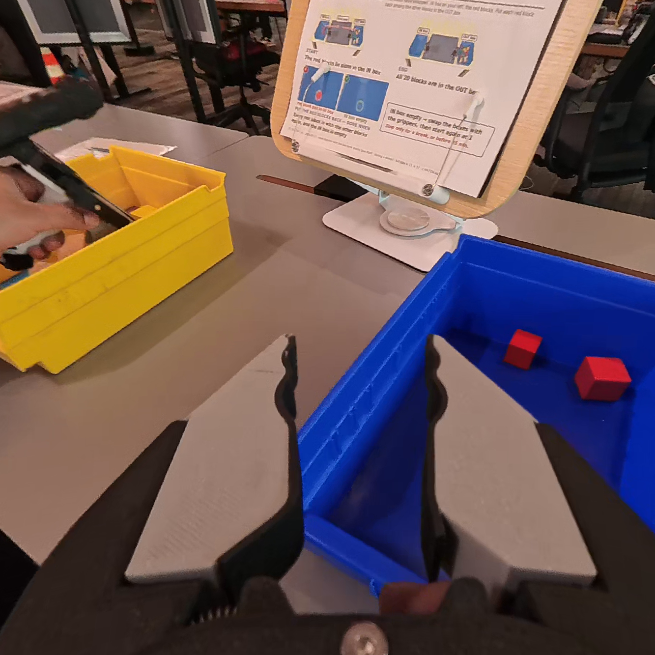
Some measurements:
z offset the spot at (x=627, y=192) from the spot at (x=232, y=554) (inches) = 87.1
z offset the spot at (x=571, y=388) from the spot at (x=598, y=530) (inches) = 11.4
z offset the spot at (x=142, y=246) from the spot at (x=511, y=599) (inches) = 15.6
